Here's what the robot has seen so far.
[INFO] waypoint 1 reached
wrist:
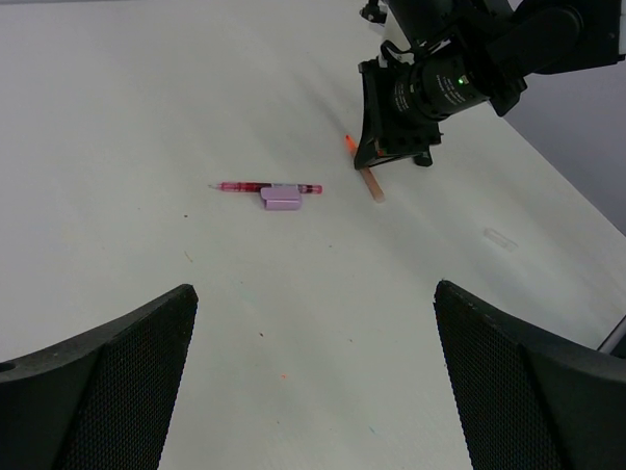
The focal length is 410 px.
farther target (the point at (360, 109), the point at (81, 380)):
The point at (360, 109)
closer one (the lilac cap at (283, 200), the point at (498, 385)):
The point at (498, 385)
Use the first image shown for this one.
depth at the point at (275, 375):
33.5 centimetres
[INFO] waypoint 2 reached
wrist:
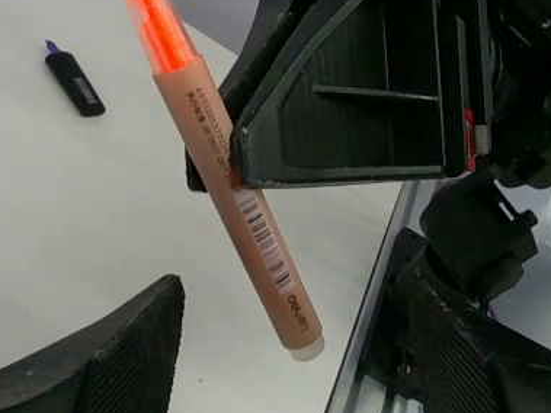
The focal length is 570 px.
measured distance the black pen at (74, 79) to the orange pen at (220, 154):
45.7 centimetres
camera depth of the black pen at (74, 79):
53.1 centimetres
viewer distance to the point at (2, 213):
41.8 centimetres
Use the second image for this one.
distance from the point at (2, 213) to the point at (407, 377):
33.7 centimetres
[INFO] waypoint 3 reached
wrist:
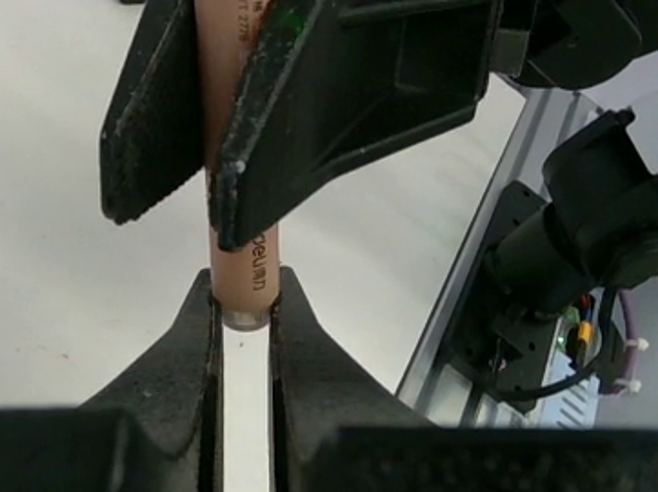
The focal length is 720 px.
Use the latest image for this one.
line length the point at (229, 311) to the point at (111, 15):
42.6 centimetres
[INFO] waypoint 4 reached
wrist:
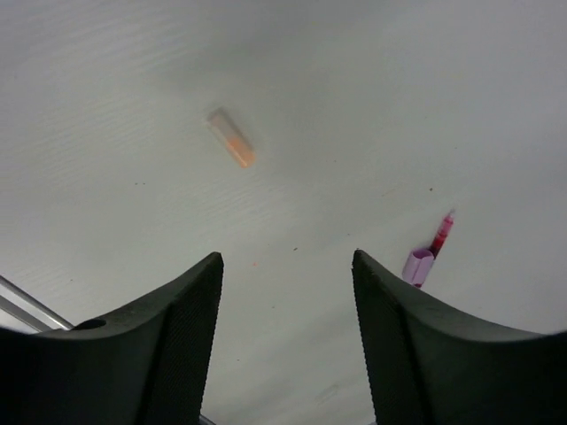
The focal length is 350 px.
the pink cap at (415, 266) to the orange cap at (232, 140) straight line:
24.3 centimetres
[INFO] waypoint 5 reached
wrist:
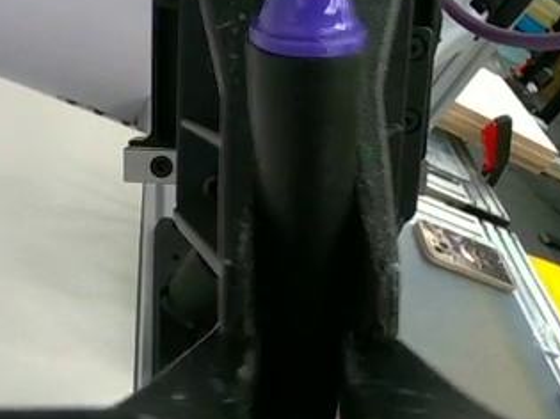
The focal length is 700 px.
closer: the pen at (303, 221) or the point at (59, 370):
The pen at (303, 221)
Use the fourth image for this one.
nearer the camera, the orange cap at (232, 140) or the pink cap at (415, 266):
The orange cap
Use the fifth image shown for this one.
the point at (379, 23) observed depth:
13.3 centimetres
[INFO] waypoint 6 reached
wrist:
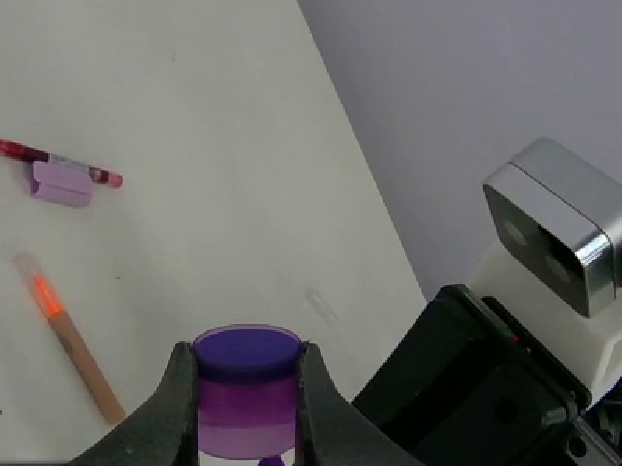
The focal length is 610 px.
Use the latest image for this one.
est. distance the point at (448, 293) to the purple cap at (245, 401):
10.3 centimetres
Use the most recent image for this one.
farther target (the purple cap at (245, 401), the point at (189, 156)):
The point at (189, 156)
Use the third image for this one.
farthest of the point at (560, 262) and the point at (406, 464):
The point at (560, 262)
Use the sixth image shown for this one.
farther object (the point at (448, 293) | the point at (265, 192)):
The point at (265, 192)
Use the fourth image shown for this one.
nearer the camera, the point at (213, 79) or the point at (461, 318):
The point at (461, 318)
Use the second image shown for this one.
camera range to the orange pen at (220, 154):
12.1 centimetres
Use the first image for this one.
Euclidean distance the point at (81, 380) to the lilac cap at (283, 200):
35.1 centimetres
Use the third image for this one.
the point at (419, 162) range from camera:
56.4 centimetres
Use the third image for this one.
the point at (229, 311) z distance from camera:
12.0 centimetres
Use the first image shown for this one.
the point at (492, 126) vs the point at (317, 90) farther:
The point at (492, 126)
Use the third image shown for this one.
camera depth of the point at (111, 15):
48.3 centimetres
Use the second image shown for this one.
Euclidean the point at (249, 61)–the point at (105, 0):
59.4 centimetres
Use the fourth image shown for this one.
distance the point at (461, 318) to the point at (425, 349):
1.7 centimetres
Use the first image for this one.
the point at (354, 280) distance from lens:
41.0 centimetres
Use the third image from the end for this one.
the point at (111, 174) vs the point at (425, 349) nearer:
The point at (425, 349)
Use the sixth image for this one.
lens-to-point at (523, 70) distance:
73.7 centimetres
